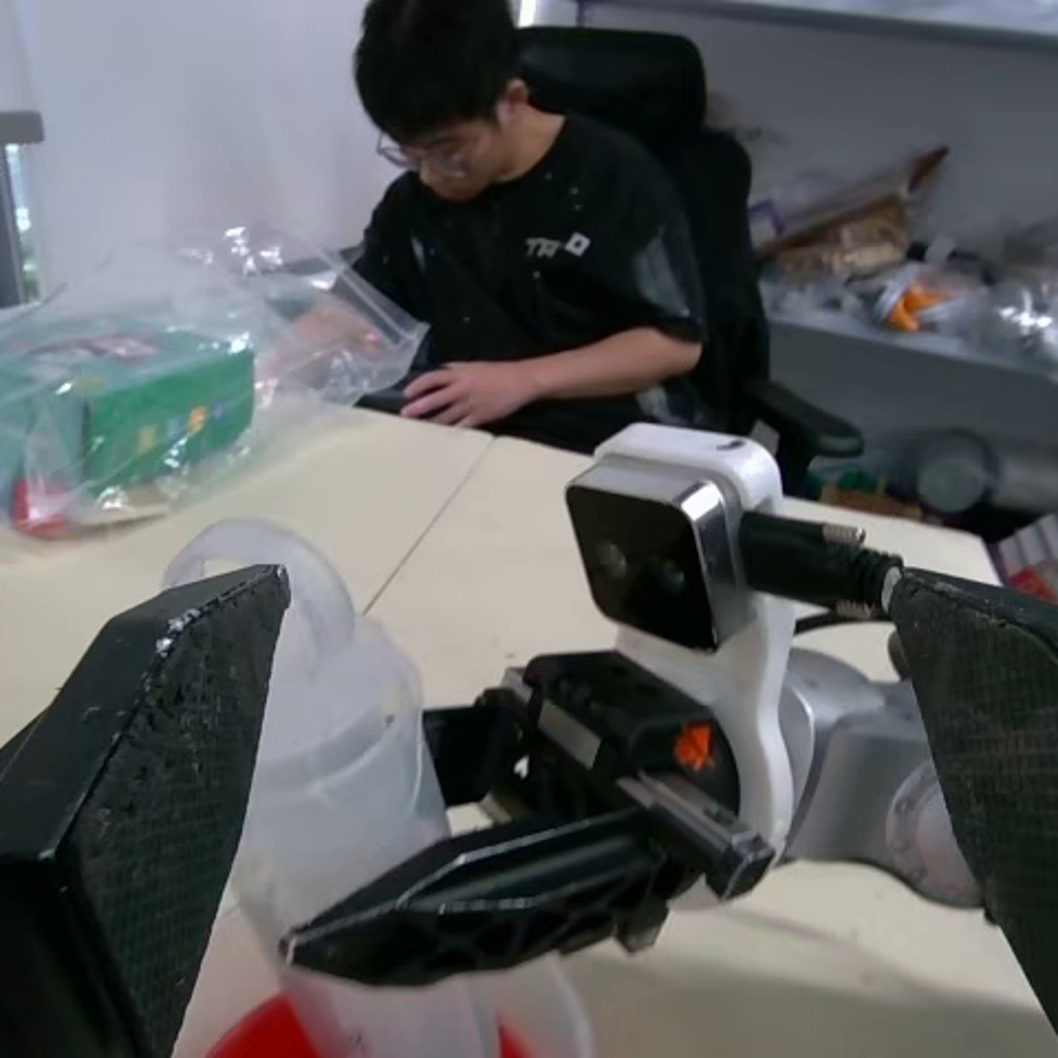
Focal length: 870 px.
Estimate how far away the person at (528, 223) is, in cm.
114.6
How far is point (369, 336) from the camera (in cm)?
67.4
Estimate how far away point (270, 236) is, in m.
0.659
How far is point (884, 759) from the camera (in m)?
0.231
